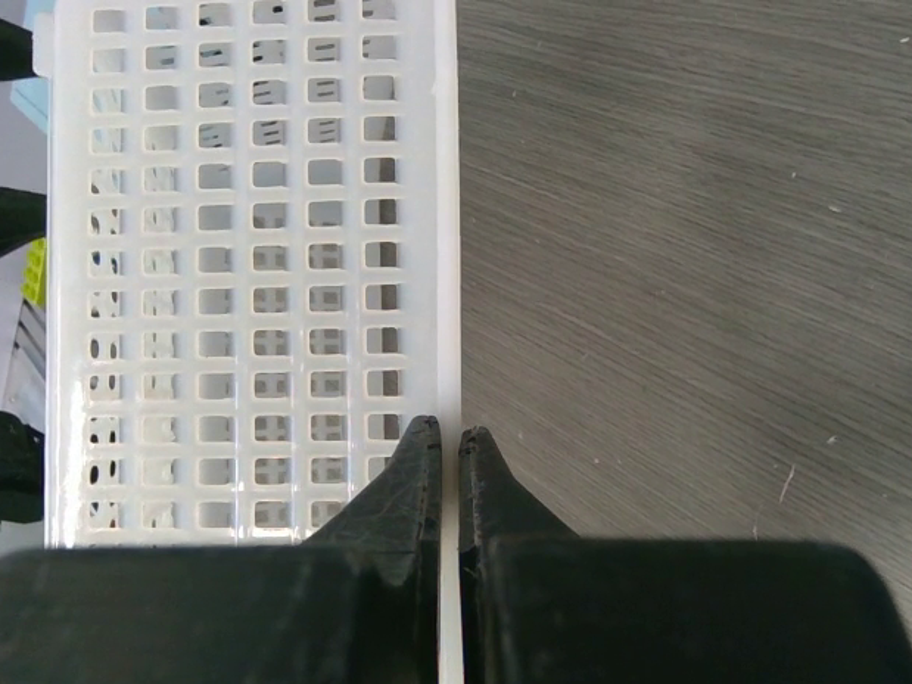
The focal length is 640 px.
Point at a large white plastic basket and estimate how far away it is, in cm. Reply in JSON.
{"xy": [255, 330], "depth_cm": 15.8}
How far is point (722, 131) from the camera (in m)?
0.276
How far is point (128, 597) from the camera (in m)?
0.033
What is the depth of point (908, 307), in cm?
23.4
